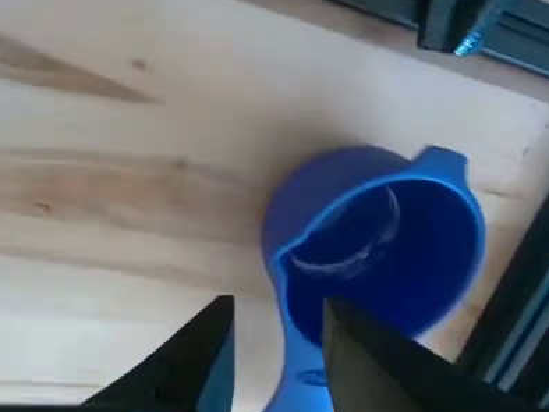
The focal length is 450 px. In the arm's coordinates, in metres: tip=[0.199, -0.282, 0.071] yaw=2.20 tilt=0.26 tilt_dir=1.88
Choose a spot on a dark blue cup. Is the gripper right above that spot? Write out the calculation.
Dark blue cup: at (374, 235)
Spot straight below the gripper: (215, 204)
Error right in the image ≈ 0.062 m
Error up in the image ≈ -0.014 m
Image right, in the arm's axes = (cos(yaw), sin(yaw)) = (cos(2.20), sin(2.20)) = (-0.589, 0.808)
Image up, in the arm's axes = (-sin(yaw), cos(yaw)) = (-0.808, -0.589)
Move = error right × image right + error up × image up = 0.062 × (-0.589, 0.808) + (-0.014) × (-0.808, -0.589) = (-0.025, 0.058) m
Goal = tip + move = (0.199, -0.282) + (-0.025, 0.058) = (0.174, -0.224) m
Length of the move = √((-0.025)² + 0.058²) = 0.063 m
Lined up (within 0.02 m)? 0.063 ≥ 0.02, so no
